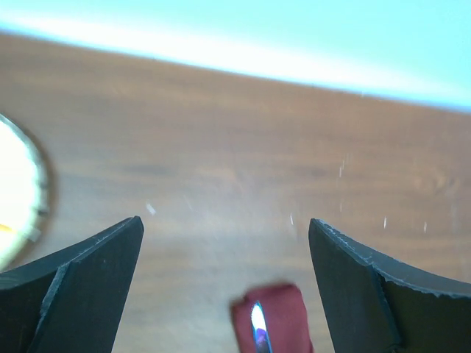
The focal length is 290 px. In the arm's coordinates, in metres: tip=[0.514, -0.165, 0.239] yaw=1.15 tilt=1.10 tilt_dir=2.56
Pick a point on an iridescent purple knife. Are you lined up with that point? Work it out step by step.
Iridescent purple knife: at (259, 326)
Where the gripper would land if lowered straight down: (178, 237)
Error right in the image ~ 0.100 m
Error up in the image ~ -0.105 m
Image right, in the arm's axes = (cos(yaw), sin(yaw)) = (cos(1.15), sin(1.15)) = (0.408, 0.913)
Image up, in the arm's axes = (-sin(yaw), cos(yaw)) = (-0.913, 0.408)
Move = error right * image right + error up * image up = 0.100 * (0.408, 0.913) + (-0.105) * (-0.913, 0.408) = (0.137, 0.048) m
Goal = tip + move = (0.514, -0.165) + (0.137, 0.048) = (0.651, -0.117) m
Distance to move = sqrt(0.137**2 + 0.048**2) = 0.145 m
Lined up (within 0.02 m)? 0.145 >= 0.02, so no
